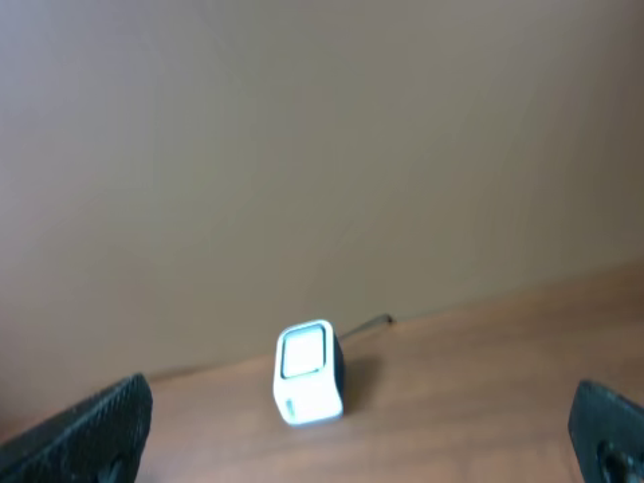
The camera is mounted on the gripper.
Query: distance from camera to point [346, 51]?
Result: 569 mm
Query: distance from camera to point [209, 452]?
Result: 637 mm
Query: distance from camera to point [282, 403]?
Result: 598 mm
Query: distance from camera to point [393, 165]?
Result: 625 mm
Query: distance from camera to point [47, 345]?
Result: 885 mm
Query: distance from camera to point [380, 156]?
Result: 622 mm
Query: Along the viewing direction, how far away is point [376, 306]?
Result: 734 mm
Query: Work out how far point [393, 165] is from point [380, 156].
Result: 24 mm
